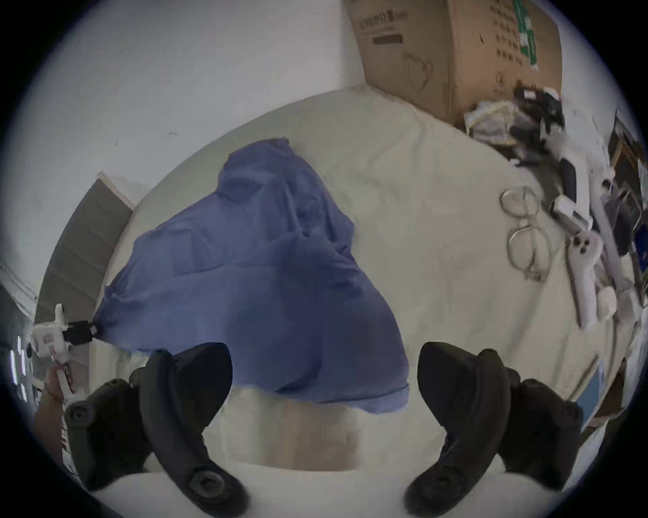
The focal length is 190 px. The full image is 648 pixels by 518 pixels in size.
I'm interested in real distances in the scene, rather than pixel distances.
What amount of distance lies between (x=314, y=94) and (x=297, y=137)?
50.0 centimetres

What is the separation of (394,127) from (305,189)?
0.25m

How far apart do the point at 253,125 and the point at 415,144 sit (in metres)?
0.61

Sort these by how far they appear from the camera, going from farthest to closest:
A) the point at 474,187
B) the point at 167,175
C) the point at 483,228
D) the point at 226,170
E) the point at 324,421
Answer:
the point at 167,175 → the point at 226,170 → the point at 474,187 → the point at 483,228 → the point at 324,421

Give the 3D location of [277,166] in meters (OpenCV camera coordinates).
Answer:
(-0.073, -0.147, 0.275)

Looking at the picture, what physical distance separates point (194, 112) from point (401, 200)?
96.5 centimetres

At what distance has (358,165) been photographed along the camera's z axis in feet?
0.89

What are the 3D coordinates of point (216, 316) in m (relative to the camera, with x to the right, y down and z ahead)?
(-0.139, 0.074, 0.215)

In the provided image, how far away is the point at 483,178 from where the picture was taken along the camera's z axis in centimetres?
20.0

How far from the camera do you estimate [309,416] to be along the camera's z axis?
128 millimetres

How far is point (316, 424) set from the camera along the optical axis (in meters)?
0.12

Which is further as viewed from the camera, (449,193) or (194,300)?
(194,300)

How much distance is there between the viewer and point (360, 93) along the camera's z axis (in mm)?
505

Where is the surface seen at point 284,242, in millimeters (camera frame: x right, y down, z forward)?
(-48, -20, 232)

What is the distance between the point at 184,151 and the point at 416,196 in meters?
1.06

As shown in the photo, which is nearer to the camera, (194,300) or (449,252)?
(449,252)

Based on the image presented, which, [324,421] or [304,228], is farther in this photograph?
[304,228]

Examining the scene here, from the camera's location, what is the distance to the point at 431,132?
0.917ft

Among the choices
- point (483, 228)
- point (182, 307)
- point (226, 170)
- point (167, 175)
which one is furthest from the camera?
point (167, 175)

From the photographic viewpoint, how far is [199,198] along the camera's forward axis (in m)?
0.38

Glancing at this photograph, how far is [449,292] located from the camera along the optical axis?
0.494 ft

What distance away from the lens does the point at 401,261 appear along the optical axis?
0.18 metres

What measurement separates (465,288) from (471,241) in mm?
56
